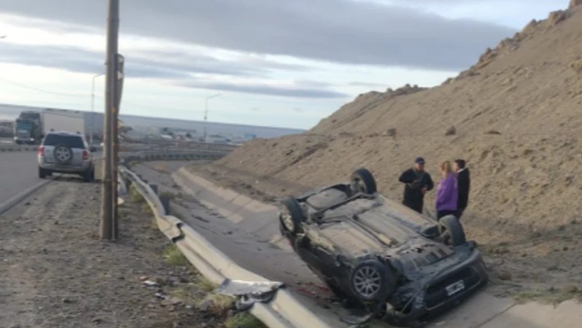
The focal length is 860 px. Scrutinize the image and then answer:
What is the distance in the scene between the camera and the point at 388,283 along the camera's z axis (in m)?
7.69

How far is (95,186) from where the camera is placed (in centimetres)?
2586

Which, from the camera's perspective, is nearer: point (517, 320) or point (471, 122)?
point (517, 320)

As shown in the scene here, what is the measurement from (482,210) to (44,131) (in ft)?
207

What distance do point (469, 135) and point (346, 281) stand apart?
50.4ft

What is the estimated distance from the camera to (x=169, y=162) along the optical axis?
5906cm

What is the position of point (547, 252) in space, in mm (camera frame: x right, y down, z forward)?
(3587, 1236, 12062)

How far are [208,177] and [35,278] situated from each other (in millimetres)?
29148

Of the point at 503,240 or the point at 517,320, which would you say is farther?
the point at 503,240

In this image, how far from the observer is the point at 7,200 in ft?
61.2

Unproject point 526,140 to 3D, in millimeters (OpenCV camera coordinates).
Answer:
(4959, -498, 18172)

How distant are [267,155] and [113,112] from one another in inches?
1165

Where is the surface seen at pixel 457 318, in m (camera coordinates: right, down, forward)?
(1.55, 1.45, 8.06)

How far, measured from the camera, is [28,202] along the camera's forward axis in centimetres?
1802

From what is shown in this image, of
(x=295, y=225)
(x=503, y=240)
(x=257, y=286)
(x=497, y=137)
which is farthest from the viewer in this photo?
(x=497, y=137)

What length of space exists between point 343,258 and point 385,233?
0.64m

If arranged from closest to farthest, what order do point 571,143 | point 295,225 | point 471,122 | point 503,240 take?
point 295,225 → point 503,240 → point 571,143 → point 471,122

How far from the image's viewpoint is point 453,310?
8.26 m

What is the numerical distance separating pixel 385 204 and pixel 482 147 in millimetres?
10184

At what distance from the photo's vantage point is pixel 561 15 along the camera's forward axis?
120 feet

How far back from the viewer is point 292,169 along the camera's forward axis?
109ft

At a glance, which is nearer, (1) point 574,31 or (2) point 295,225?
(2) point 295,225

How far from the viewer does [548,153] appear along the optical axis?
16.5 meters
